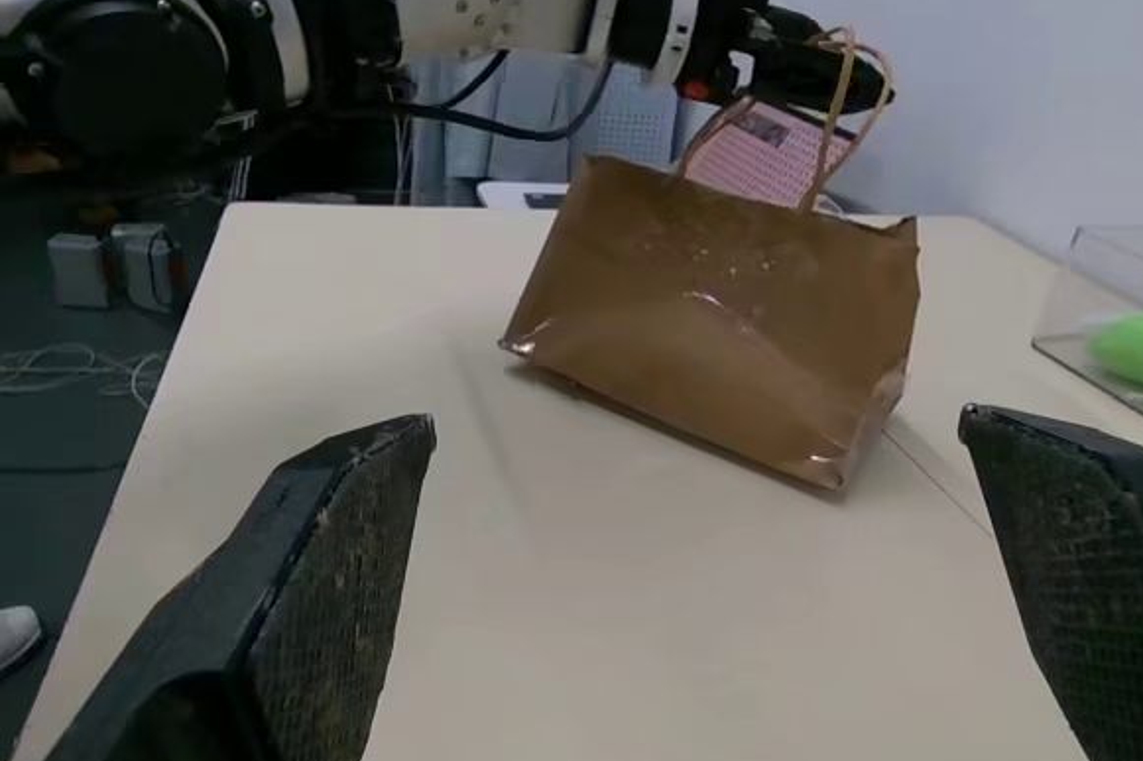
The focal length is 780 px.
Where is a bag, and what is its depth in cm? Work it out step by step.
Position in the image: (728, 315)
Endpoints: (553, 224), (905, 372)
Size in pixels = sqrt((905 - 553)**2 + (372 - 224)**2) = 382 px
Actual size ~ 19.7 cm
Distance from the camera = focal length * actual size / size in pixels = 780 * 19.7 / 382 = 40.2 cm
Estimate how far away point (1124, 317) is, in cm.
52.3
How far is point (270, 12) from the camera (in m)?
0.270
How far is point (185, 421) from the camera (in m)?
0.371
